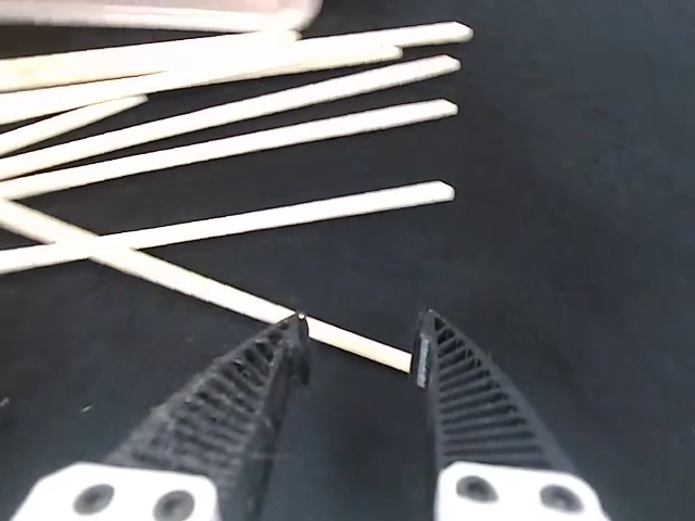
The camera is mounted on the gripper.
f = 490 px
What's the distance from my viewpoint to pixel column 34, row 264? No need to be exact. Reply in plain English. About 0.15 m from the camera.
Range to pixel column 352, row 59? No need to be exact. Reply in plain English. The camera is 0.19 m from pixel column 352, row 59.
From the camera, how far is pixel column 93, row 388? No need to be exact. Reply in plain English. 0.15 m from the camera.
